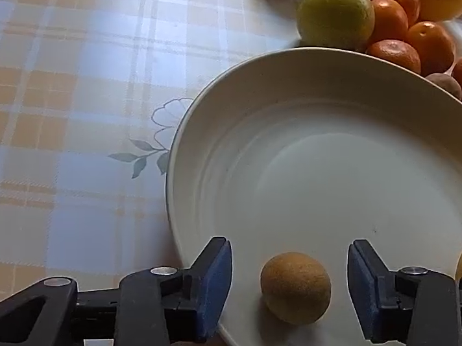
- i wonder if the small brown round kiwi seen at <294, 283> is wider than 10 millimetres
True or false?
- True.
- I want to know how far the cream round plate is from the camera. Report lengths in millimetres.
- Approx. 242 millimetres.
